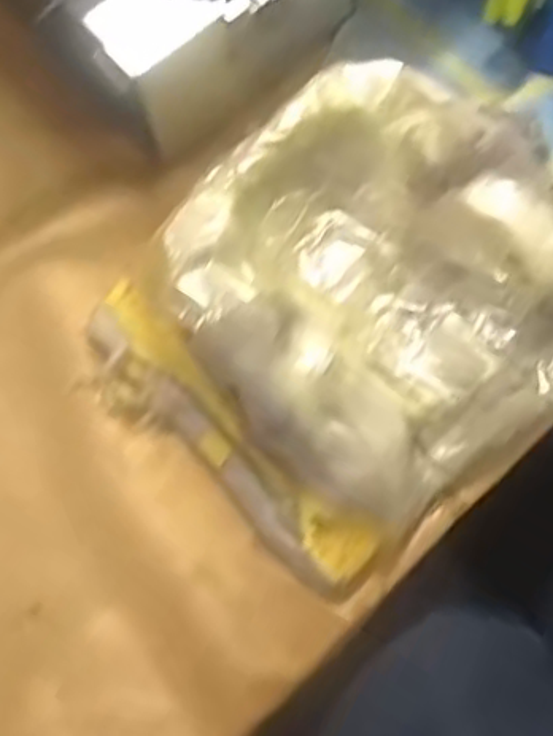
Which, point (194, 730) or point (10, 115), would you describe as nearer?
point (194, 730)

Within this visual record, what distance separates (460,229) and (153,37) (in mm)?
147

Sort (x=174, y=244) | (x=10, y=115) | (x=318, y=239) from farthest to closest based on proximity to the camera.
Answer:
(x=10, y=115)
(x=318, y=239)
(x=174, y=244)

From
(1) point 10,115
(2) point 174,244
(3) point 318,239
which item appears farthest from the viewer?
(1) point 10,115

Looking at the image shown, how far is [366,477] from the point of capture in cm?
34.4

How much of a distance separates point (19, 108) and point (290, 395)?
0.666 ft

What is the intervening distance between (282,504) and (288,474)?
13 millimetres

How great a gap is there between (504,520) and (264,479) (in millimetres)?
165

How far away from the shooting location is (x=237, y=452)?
0.367 meters

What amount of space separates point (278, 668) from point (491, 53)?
0.966ft

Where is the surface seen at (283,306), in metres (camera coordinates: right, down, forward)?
(0.003, -0.024, 0.347)

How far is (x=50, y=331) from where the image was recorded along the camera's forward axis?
39.2cm

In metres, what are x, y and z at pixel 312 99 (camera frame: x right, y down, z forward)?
(0.015, -0.112, 0.368)

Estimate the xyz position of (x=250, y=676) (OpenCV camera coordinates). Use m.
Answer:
(-0.010, 0.116, 0.361)

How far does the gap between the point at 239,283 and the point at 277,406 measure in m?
0.048

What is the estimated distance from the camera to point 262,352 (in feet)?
1.106

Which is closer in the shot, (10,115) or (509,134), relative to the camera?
(509,134)

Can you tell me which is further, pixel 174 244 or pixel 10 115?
pixel 10 115

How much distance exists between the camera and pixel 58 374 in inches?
15.30

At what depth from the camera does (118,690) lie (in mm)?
361

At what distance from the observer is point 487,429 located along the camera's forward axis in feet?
1.189

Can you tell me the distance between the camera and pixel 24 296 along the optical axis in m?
0.396

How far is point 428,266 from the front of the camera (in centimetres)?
38.1
